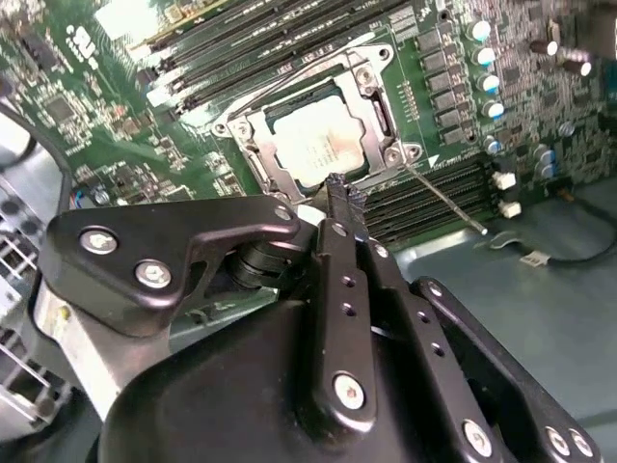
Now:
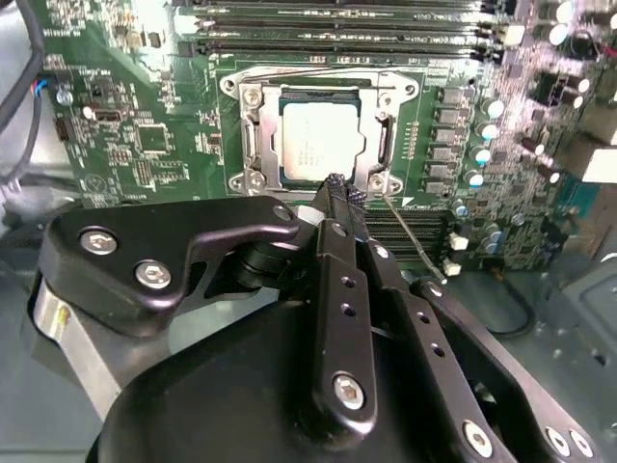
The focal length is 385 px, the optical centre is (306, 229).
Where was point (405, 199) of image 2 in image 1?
[430, 159]
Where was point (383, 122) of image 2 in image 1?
[371, 96]
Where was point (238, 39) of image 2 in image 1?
[209, 85]
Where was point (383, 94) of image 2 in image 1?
[358, 71]
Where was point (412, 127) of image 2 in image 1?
[404, 88]
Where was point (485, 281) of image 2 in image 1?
[556, 207]
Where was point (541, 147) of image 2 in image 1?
[553, 44]
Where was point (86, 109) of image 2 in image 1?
[119, 200]
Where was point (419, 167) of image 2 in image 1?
[430, 122]
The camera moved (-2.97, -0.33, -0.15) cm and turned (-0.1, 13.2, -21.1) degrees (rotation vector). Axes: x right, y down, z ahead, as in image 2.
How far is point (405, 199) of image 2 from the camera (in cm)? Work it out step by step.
In image 1: (430, 159)
Lens distortion: small
Corrected for the turn = (430, 159) rotated by (0.1, -13.2, 21.1) degrees = (355, 193)
Shift in x = 355 − 405 = -50 px
Pixels from centre = 355 − 306 = 49 px
Depth = (focal length × move right − pixels from centre × move ahead) / shift = (385 × (-2.97) − 49 × (-0.15)) / (-50) = (-1143.45 − (-7.35)) / (-50) = -1136.1 / (-50) = 22.7 cm
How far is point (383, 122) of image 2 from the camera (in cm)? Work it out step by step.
In image 1: (371, 96)
Lens distortion: small
Corrected for the turn = (371, 96) rotated by (0.1, -13.2, 21.1) degrees = (326, 114)
Shift in x = 326 − 383 = -57 px
Pixels from centre = 326 − 306 = 20 px
Depth = (focal length × move right − pixels from centre × move ahead) / shift = (385 × (-2.97) − 20 × (-0.15)) / (-57) = (-1143.45 − (-3)) / (-57) = -1140.45 / (-57) = 20.0 cm
